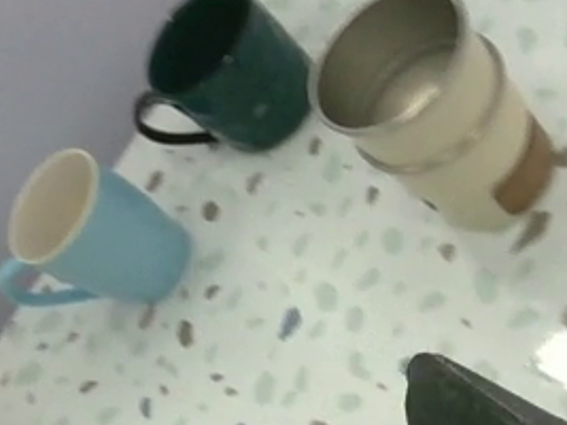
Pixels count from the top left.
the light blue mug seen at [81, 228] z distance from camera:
514 millimetres
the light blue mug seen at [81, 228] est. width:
119 millimetres
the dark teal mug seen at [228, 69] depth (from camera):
510 millimetres
